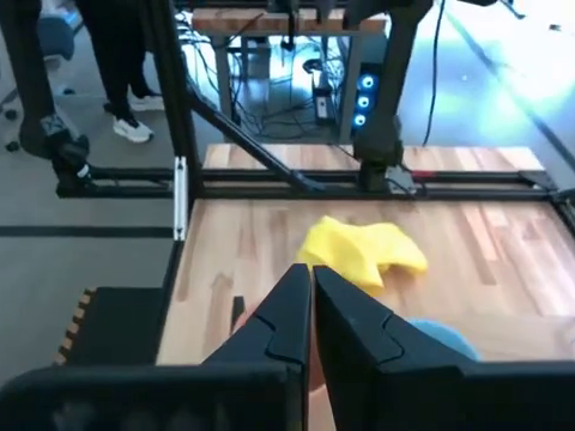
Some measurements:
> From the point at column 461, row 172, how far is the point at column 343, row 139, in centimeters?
146.8 centimeters.
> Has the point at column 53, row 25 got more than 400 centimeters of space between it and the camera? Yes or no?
No.
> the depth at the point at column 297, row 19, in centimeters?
155.7 centimeters.
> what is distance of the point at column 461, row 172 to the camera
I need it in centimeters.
84.9 centimeters.
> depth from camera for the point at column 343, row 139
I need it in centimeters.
227.4 centimeters.
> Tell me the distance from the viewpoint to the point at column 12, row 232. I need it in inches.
70.0 inches.
